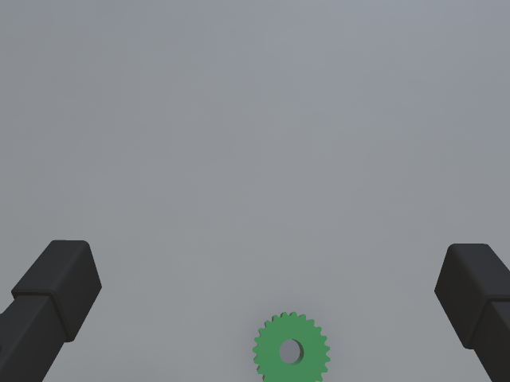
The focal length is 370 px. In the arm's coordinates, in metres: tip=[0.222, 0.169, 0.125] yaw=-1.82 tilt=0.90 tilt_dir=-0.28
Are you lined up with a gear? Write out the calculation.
Gear: pixel (307, 349)
Going straight down, the gripper lands at: (257, 305)
Error right in the picture ≈ 0.028 m
Error up in the picture ≈ -0.023 m
Picture right, in the arm's axes = (cos(yaw), sin(yaw)) = (cos(-1.82), sin(-1.82)) = (-0.247, -0.969)
Picture up, in the arm's axes = (-sin(yaw), cos(yaw)) = (0.969, -0.247)
Move = error right · picture right + error up · picture up = 0.028 · (-0.247, -0.969) + (-0.023) · (0.969, -0.247) = (-0.029, -0.021) m
New position = tip + move = (0.222, 0.169) + (-0.029, -0.021) = (0.193, 0.148) m
Distance to move = √((-0.029)² + (-0.021)²) = 0.036 m
Lined up (within 0.02 m)? 0.036 ≥ 0.02, so no
